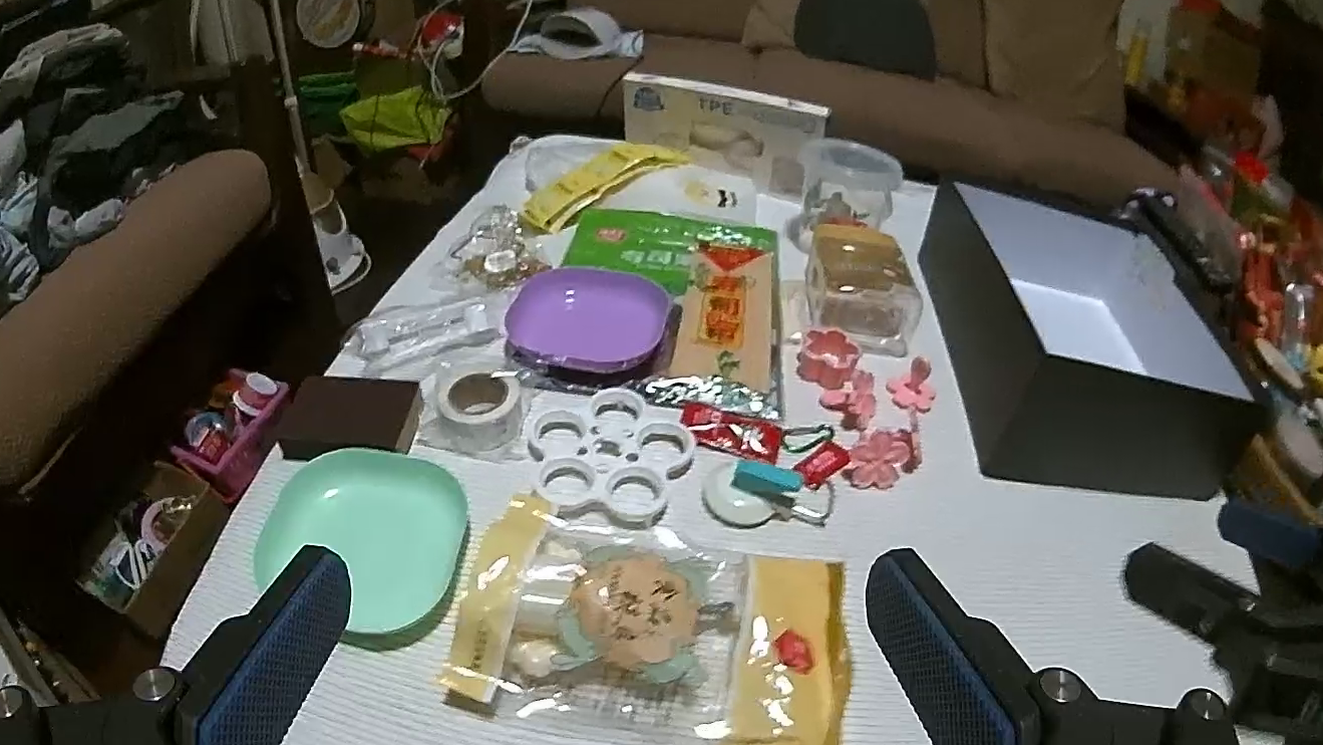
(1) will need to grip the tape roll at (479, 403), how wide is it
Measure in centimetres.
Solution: ~5.9 centimetres
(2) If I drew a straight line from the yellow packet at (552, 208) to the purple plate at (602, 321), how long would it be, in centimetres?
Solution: ~21.0 centimetres
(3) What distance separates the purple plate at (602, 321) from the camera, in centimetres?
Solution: ~52.6 centimetres
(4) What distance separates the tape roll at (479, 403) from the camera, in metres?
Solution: ~0.451 metres
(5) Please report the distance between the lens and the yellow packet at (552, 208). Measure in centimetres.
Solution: ~67.3 centimetres
